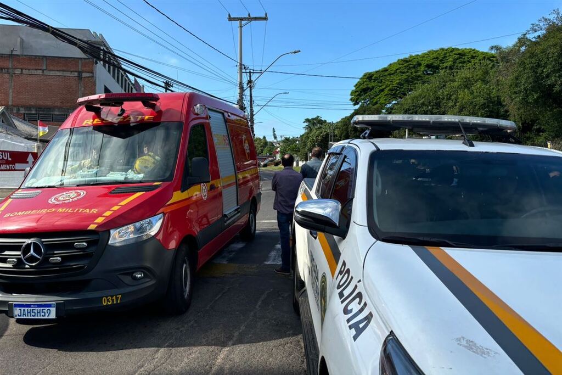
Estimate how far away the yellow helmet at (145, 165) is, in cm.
445.7
